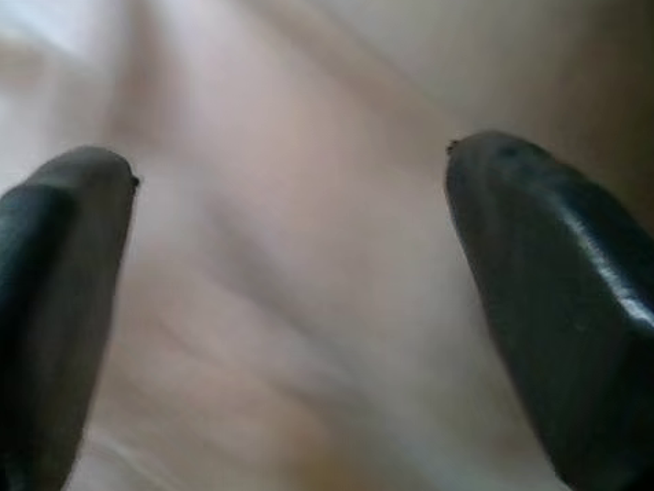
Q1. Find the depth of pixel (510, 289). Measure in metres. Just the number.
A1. 0.080

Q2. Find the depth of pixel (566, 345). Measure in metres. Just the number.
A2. 0.068

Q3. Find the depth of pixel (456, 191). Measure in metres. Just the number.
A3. 0.096

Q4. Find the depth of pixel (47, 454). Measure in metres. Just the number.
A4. 0.063

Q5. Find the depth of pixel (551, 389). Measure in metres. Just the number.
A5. 0.071

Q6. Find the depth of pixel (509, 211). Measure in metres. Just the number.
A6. 0.077

